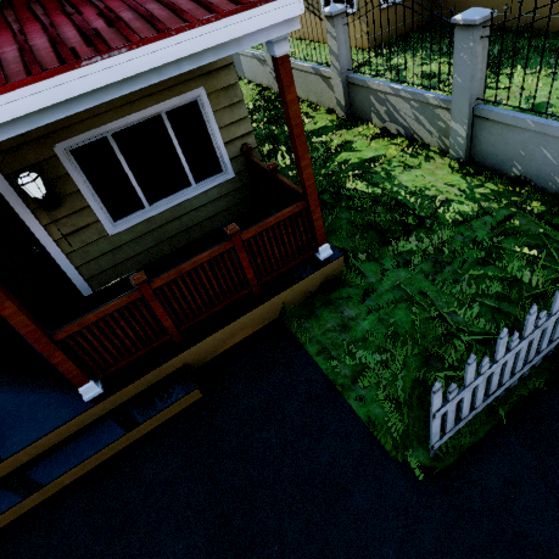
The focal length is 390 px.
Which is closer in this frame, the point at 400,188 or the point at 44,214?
the point at 44,214

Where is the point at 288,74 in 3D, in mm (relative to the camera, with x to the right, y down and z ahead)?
(88, -2004, 3613)

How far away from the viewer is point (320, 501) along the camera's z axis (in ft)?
12.2

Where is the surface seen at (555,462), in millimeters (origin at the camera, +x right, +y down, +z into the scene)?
(2413, 1568, 3479)

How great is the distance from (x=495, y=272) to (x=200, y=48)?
14.2 feet

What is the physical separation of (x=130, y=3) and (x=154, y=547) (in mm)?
4827

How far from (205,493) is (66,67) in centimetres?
384

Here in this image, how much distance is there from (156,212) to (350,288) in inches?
118

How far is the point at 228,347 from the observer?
507 centimetres

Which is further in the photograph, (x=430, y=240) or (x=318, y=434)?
(x=430, y=240)

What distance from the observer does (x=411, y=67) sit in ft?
34.2

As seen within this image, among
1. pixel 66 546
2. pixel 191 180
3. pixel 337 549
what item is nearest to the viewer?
pixel 337 549

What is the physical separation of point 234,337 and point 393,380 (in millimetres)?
1976

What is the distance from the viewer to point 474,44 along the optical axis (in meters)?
5.26

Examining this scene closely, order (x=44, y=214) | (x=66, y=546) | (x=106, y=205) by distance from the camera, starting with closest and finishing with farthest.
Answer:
(x=66, y=546) → (x=44, y=214) → (x=106, y=205)

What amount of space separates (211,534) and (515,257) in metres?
4.69

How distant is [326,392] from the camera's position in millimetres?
4372

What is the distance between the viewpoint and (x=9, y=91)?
257 centimetres

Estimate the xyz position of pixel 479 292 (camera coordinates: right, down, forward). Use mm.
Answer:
(2486, 146, 4781)

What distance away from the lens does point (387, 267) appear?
212 inches

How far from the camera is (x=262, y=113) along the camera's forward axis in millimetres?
10364

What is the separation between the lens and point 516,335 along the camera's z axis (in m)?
3.28

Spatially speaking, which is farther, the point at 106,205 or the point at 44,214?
the point at 106,205
